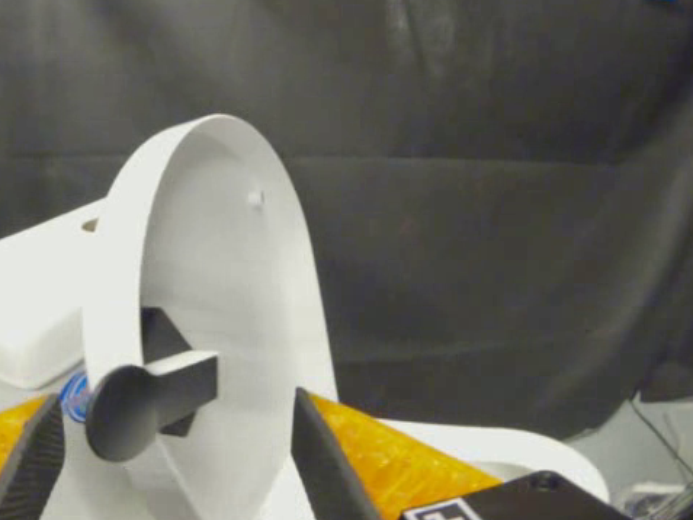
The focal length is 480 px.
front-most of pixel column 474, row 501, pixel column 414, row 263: Pixel column 474, row 501.
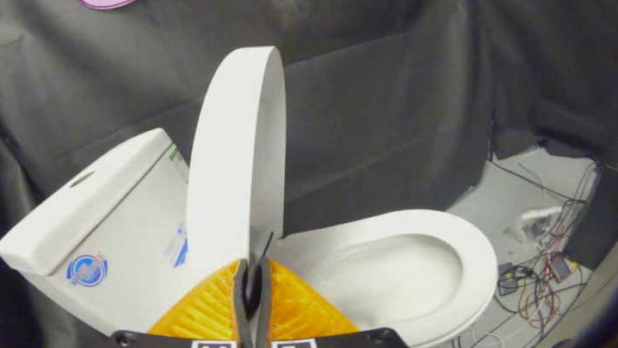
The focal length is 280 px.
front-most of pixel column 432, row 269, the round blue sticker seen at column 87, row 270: The round blue sticker seen at column 87, row 270.
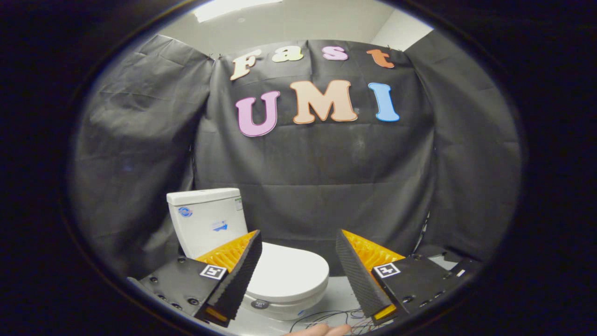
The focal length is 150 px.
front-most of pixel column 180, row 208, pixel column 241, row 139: Pixel column 180, row 208.
